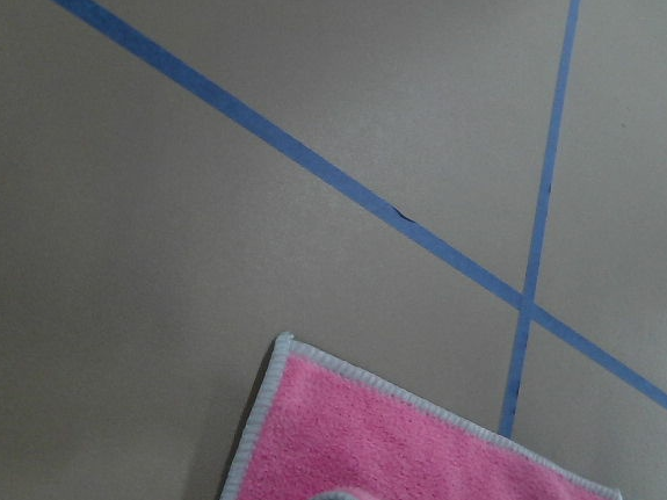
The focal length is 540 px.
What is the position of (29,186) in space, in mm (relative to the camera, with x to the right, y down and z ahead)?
(-103, -22, 181)

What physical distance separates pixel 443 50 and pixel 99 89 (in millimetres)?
197

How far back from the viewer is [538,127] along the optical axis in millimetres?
351

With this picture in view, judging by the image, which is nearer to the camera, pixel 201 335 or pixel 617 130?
pixel 201 335

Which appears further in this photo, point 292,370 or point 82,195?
point 292,370

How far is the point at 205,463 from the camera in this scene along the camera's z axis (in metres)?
0.19

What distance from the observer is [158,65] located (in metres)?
0.21

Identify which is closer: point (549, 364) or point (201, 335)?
point (201, 335)

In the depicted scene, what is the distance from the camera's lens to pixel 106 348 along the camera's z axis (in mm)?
184

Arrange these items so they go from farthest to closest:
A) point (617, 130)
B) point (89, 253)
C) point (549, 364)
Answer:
point (617, 130) > point (549, 364) > point (89, 253)

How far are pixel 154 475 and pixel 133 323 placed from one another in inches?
2.10

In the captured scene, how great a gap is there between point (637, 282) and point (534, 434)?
6.18 inches

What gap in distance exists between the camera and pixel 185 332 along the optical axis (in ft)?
0.66

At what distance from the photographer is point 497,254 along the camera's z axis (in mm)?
303

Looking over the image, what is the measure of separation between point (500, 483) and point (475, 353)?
0.207 feet

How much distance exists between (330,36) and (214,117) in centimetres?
8.2

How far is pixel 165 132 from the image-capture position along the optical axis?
0.693 ft

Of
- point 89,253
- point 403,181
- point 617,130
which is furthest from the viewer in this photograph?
point 617,130

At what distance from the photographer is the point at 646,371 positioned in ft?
1.19

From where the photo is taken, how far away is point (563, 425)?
304mm

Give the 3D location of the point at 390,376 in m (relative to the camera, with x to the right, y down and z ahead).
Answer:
(0.026, 0.058, 0.245)

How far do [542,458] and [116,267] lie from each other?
232 millimetres

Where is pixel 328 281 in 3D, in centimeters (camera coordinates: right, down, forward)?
(-0.2, 1.4, 23.8)
